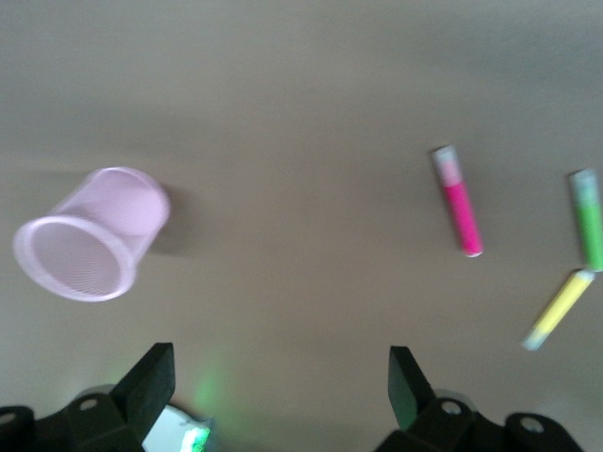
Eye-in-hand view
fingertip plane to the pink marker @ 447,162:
186 mm
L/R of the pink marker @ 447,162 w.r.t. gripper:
Right
